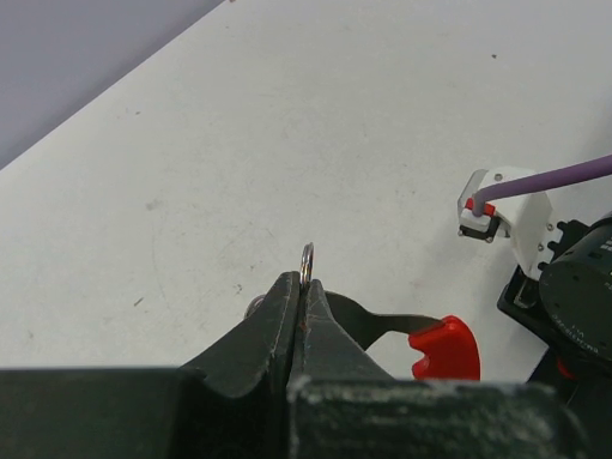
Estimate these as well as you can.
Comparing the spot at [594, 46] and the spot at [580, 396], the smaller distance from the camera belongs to the spot at [580, 396].
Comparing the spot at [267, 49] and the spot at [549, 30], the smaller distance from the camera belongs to the spot at [549, 30].
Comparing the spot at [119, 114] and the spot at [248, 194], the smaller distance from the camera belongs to the spot at [248, 194].
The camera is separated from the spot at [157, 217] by 0.568 m.
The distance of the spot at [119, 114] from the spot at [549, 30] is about 0.606 m.
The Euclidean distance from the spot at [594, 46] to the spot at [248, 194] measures 0.466 m.
